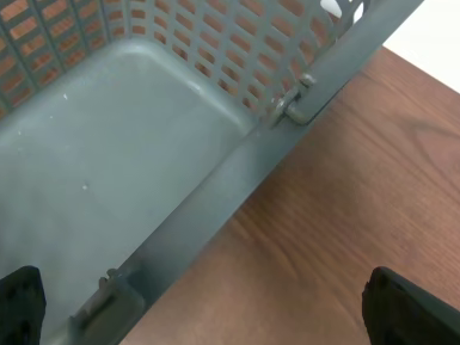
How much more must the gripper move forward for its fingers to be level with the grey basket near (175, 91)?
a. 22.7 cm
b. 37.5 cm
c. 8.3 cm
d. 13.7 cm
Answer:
b.
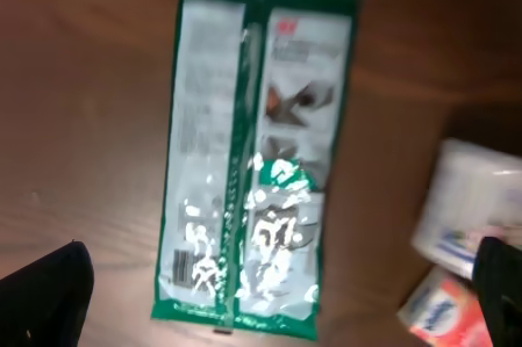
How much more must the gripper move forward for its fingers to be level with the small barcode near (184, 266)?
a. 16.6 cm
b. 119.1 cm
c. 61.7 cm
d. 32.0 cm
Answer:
a.
